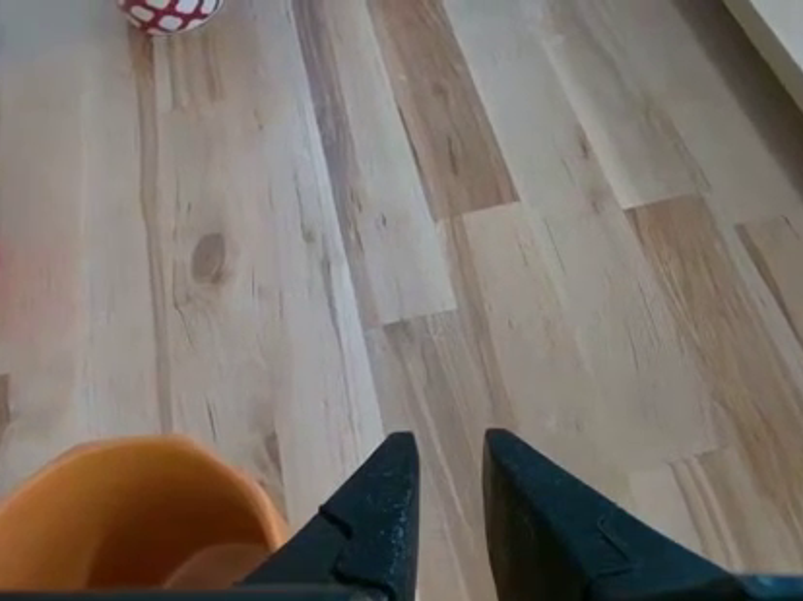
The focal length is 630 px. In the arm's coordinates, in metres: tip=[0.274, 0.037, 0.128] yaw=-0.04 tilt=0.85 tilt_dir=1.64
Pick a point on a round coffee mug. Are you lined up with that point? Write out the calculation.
Round coffee mug: at (136, 516)
Where the gripper would land if lowered vertically: (468, 576)
Error right in the image ≈ -0.102 m
Error up in the image ≈ 0.011 m
Image right, in the arm's axes = (cos(yaw), sin(yaw)) = (cos(-0.04), sin(-0.04)) = (0.999, -0.040)
Image up, in the arm's axes = (-sin(yaw), cos(yaw)) = (0.040, 0.999)
Move = error right * image right + error up * image up = -0.102 * (0.999, -0.040) + 0.011 * (0.040, 0.999) = (-0.101, 0.015) m
New position = tip + move = (0.274, 0.037) + (-0.101, 0.015) = (0.173, 0.052) m
Length of the move = sqrt((-0.101)^2 + 0.015^2) = 0.102 m
Lined up (within 0.02 m)? 0.102 >= 0.02, so no
